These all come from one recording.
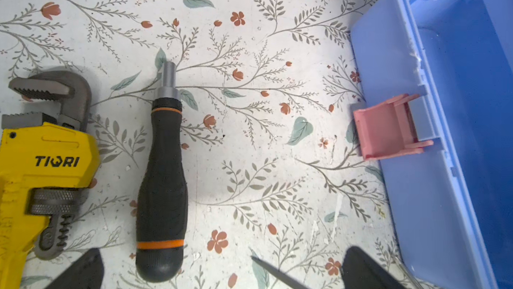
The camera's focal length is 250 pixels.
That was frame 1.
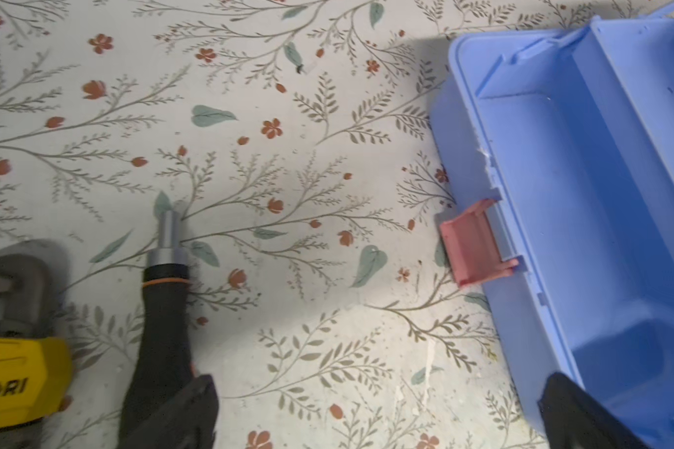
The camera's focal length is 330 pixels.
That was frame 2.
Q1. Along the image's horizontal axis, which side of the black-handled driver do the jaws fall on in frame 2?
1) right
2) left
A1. 1

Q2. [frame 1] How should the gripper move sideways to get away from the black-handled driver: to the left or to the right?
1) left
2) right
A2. 2

